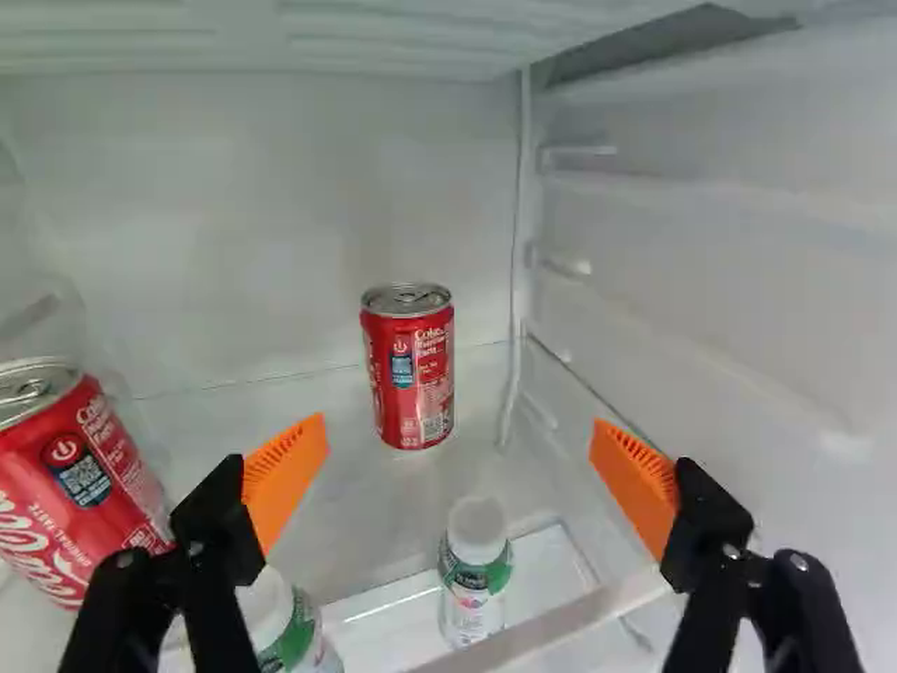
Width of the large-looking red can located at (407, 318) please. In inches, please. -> 2.0
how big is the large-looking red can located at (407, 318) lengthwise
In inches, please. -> 4.2
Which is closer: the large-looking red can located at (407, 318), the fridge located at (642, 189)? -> large-looking red can
